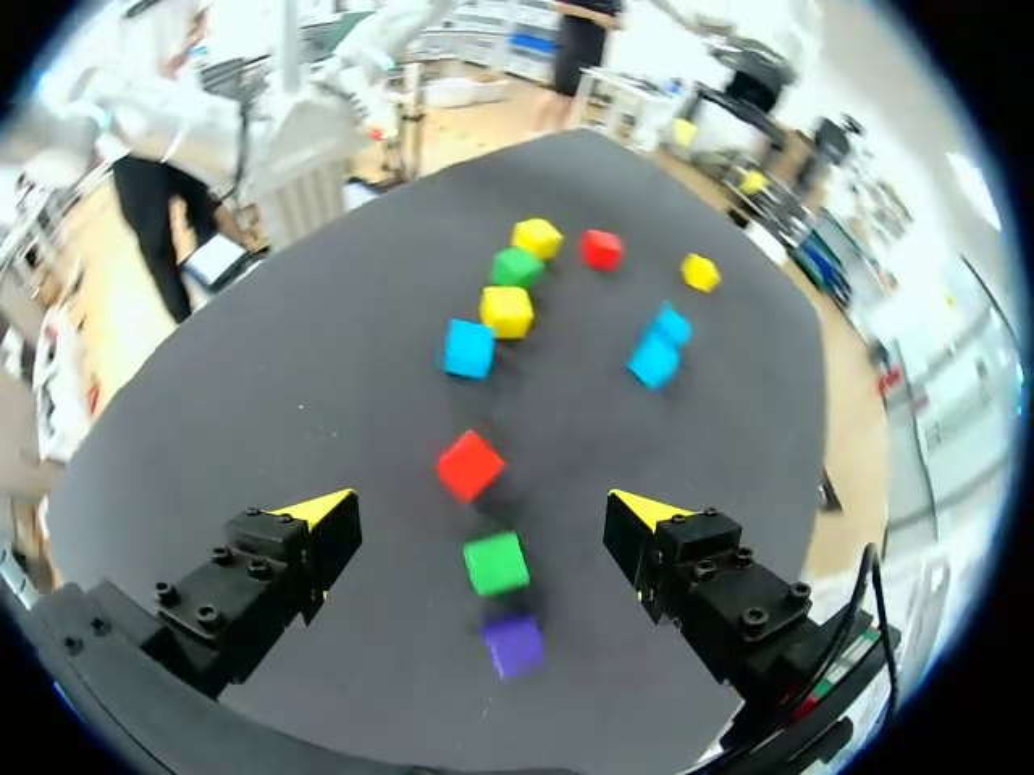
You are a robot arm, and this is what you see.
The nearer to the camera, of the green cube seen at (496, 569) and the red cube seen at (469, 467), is the green cube.
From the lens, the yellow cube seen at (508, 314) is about 25.6 cm away.
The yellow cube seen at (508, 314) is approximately 4.0 cm in width.
